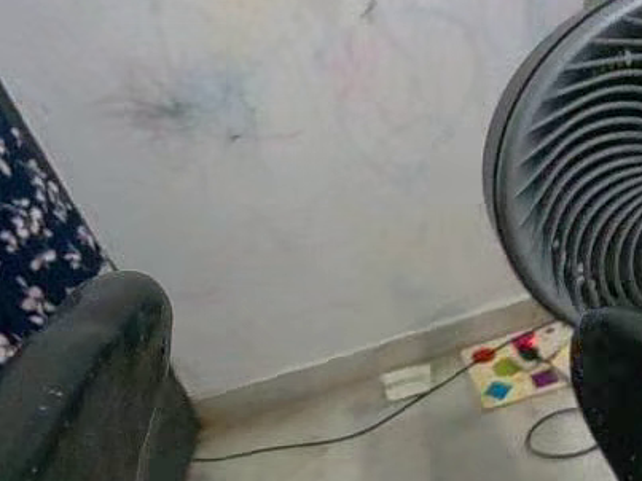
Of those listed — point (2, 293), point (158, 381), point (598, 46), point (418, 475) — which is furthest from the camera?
point (418, 475)

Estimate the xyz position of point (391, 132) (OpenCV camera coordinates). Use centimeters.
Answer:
(13.0, -19.8, 121.8)

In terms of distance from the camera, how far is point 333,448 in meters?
1.245

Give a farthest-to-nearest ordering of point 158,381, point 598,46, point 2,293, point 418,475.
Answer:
point 418,475 > point 2,293 > point 598,46 > point 158,381

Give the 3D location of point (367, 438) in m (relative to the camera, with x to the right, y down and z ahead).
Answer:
(0.089, 0.390, 1.241)

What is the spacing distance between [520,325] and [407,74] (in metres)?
0.580

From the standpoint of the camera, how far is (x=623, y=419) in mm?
86

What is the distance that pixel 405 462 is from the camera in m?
1.154

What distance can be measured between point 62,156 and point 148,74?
23.1 cm

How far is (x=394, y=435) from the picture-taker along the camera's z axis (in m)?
1.222

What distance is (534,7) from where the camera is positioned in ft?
3.736

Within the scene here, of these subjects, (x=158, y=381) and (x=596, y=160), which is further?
(x=596, y=160)

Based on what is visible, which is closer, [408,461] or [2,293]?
[2,293]

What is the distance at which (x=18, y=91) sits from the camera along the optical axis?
46.40 inches

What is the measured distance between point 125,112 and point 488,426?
2.882 ft

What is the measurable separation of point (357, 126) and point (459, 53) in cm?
22.2

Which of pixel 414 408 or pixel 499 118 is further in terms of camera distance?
pixel 414 408

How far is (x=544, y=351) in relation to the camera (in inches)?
50.34

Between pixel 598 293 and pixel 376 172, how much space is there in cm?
79.7

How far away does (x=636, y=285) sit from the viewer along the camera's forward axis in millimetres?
471

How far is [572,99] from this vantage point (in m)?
0.437

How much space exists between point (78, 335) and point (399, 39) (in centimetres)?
115.5

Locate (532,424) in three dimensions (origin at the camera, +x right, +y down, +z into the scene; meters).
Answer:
(0.379, 0.331, 1.131)
